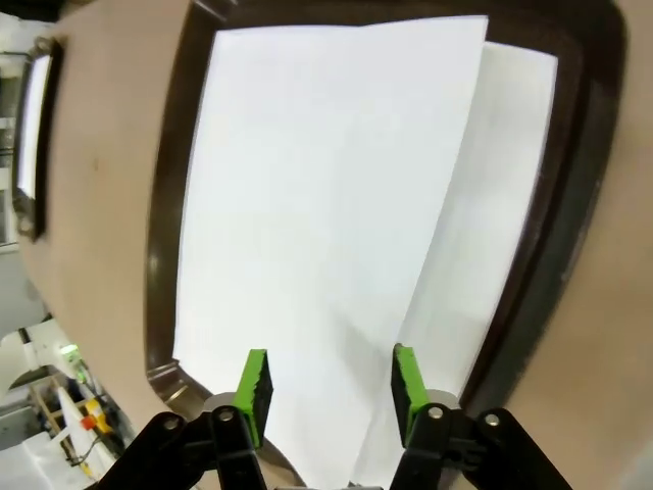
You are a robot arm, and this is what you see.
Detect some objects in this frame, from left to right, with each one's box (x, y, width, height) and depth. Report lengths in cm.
- white paper sheet: [17, 56, 35, 143]; 55.1 cm
- dark brown tray: [145, 0, 480, 416]; 12.0 cm
- white paper sheet: [174, 17, 313, 471]; 21.2 cm
- white paper sheet: [352, 43, 205, 445]; 17.3 cm

